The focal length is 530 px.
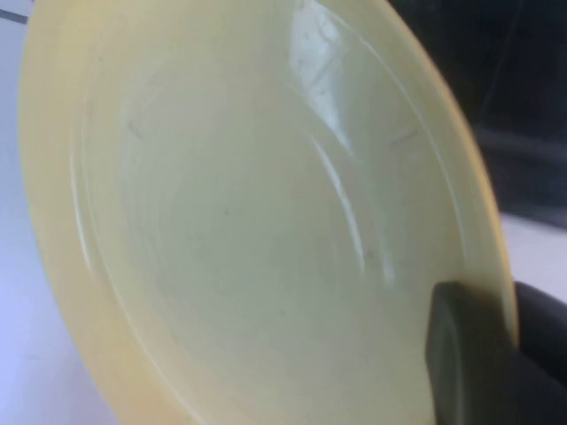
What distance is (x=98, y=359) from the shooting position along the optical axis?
0.736 ft

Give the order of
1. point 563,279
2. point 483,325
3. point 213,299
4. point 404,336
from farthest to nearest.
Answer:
point 563,279
point 213,299
point 404,336
point 483,325

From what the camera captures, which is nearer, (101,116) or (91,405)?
(101,116)

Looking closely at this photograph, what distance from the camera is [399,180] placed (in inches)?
6.14

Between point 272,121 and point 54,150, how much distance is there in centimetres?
9.6

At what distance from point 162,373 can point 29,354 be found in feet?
1.012

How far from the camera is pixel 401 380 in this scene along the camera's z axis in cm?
16.4

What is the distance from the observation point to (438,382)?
0.105m

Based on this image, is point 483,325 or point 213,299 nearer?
point 483,325

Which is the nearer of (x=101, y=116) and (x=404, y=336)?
(x=404, y=336)

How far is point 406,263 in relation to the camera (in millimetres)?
159

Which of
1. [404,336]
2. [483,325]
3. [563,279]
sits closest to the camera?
[483,325]

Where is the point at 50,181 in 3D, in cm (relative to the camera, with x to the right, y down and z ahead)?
(-9.2, -1.5, 21.9)

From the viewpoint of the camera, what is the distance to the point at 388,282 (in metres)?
0.163

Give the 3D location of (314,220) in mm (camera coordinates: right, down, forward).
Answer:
(12, 1, 172)

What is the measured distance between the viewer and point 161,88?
0.193 meters

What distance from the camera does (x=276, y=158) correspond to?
0.176m

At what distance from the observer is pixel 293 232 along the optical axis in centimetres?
17.7

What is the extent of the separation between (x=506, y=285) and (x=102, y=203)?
160 mm

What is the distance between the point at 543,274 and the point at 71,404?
372 mm

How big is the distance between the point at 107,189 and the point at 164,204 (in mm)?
29

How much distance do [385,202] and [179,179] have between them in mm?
79

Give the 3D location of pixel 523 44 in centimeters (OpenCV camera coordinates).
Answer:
(16.1, -11.4, 35.2)
